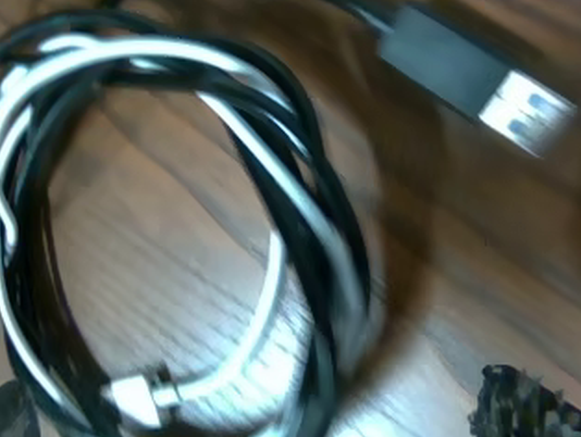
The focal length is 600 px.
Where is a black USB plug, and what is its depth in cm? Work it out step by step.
Pixel: (452, 65)
Edges: (392, 22), (553, 134)
Span in pixels = √((553 - 392)² + (134 - 22)²) = 196 px
Actual span ≈ 4.0 cm
Depth = focal length × actual span / span in pixels = 600 × 4.0 / 196 = 12.2 cm
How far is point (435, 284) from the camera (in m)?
0.134
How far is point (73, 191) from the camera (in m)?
0.181
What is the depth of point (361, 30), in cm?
13.8
